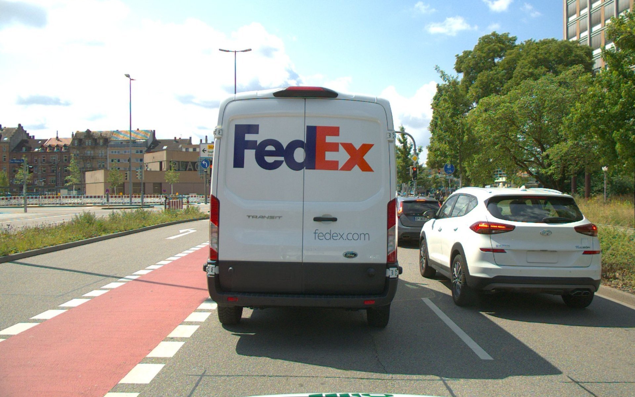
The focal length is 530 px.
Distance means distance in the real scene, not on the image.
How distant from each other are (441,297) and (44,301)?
5723mm

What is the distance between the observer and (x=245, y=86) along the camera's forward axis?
5253 mm

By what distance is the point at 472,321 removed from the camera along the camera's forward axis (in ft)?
21.9

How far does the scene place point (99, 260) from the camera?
38.5 ft

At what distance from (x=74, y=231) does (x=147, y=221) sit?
645 centimetres

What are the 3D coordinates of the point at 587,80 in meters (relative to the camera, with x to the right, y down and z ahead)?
(10.13, -4.18, 20.45)

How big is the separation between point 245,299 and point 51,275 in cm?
629

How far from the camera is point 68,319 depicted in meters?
6.45

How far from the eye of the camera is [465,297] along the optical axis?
24.3ft

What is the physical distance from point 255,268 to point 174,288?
3.82 m

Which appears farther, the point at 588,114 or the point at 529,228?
the point at 588,114

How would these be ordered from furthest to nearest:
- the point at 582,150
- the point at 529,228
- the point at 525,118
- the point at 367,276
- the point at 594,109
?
the point at 525,118 > the point at 582,150 > the point at 594,109 > the point at 529,228 > the point at 367,276

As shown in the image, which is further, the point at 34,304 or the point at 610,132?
the point at 610,132

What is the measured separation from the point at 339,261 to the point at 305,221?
1.67 ft

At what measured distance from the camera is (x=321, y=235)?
5291 mm

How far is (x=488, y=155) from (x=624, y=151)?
534 inches

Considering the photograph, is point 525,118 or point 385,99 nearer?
point 385,99

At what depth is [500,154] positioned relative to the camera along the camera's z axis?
3695 cm

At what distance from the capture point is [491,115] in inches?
1242

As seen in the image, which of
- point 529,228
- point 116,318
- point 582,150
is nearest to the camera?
point 116,318

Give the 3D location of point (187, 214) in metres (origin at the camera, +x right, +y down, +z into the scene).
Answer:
(-7.55, 1.04, 29.73)

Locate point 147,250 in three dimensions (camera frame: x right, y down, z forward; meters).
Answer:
(-4.51, 1.36, 13.72)

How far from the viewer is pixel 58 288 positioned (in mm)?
8277
